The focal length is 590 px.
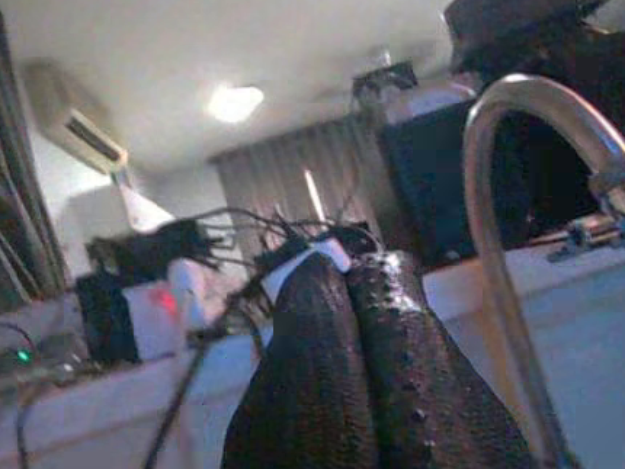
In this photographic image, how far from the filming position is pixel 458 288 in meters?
0.437

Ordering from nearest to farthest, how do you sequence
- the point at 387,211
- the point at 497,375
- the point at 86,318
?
the point at 497,375 → the point at 86,318 → the point at 387,211

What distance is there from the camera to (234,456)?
0.062 metres

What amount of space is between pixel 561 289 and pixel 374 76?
42.4cm

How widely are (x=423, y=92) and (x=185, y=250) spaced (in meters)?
0.296

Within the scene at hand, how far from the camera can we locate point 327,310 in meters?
0.076

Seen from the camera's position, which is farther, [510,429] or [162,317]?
[162,317]

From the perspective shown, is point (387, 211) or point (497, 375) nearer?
point (497, 375)

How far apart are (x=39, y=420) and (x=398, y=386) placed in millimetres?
437

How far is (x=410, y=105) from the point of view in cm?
60.3

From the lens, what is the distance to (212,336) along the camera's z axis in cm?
43.7

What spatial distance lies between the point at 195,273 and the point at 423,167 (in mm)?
251

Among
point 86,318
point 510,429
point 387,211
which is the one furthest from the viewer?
point 387,211

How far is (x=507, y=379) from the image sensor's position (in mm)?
435

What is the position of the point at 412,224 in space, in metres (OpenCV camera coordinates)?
(0.098, -0.010, 0.585)

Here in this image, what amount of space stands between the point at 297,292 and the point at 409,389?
0.023m

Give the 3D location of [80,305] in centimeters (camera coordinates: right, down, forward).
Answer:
(-20.6, 6.4, 51.4)

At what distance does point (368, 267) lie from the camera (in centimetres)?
8.9

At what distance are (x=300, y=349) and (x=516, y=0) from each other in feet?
2.280

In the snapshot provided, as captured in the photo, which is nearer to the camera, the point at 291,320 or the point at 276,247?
the point at 291,320

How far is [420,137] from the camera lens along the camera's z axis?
591 millimetres

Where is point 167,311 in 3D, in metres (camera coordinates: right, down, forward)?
(-0.123, 0.066, 0.494)

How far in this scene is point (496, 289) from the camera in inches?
16.21
